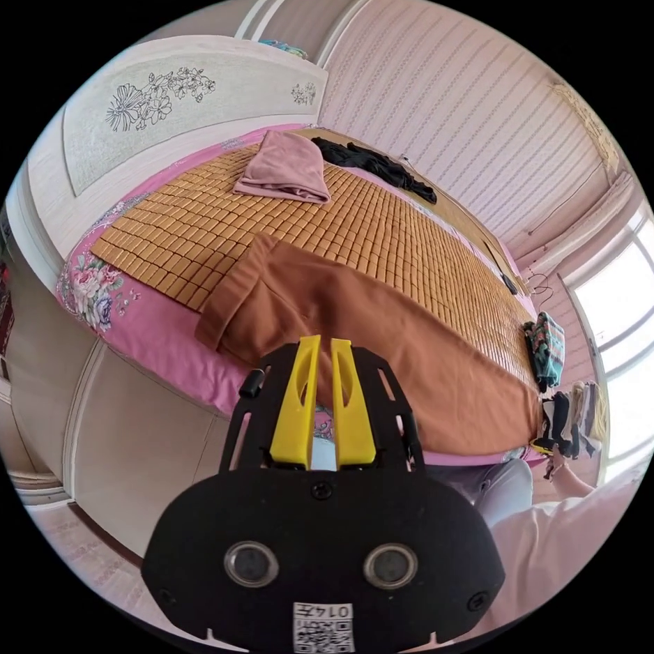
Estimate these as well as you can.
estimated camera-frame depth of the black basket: Black basket not visible
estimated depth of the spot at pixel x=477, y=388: 37.4 cm
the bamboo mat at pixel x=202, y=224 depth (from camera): 32.1 cm
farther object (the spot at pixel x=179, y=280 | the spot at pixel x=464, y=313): The spot at pixel x=464, y=313
